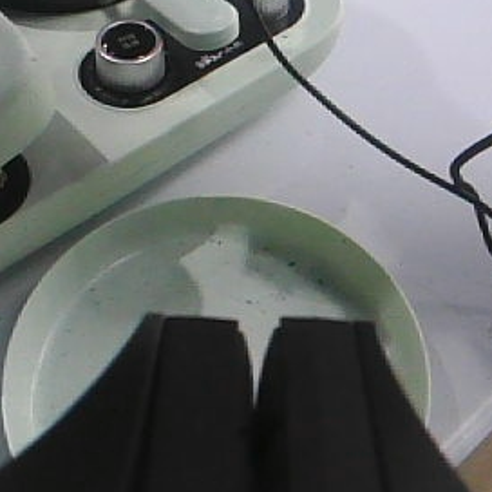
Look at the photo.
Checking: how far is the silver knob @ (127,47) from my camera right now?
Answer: 0.427 m
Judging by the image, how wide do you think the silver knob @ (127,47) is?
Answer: 0.032 m
